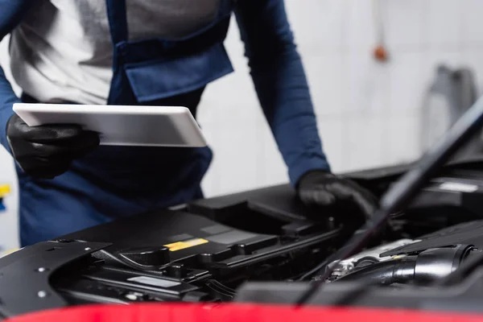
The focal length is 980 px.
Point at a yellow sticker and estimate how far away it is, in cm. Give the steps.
Pixel: (185, 244)
Opposite edges: (165, 246), (207, 241)
Size in the image = sqrt((207 - 165)^2 + (246 - 241)^2) = 42 px
Actual size: about 5.4 cm
Distance = focal length * actual size / size in the image = 980 * 5.4 / 42 = 126.0 cm
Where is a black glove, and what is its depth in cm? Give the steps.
Pixel: (47, 146)
Opposite edges: (10, 146), (95, 147)
Size in the image = sqrt((95 - 10)^2 + (147 - 146)^2) = 85 px
Actual size: about 11.2 cm
Distance = focal length * actual size / size in the image = 980 * 11.2 / 85 = 129.1 cm
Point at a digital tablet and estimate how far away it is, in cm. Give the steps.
Pixel: (121, 122)
Opposite edges: (14, 109), (202, 134)
Size in the image = sqrt((202 - 14)^2 + (134 - 109)^2) = 190 px
Actual size: about 23.2 cm
Distance = focal length * actual size / size in the image = 980 * 23.2 / 190 = 119.7 cm
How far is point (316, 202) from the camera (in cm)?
150.3
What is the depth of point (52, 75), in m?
1.52
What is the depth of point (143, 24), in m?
1.48
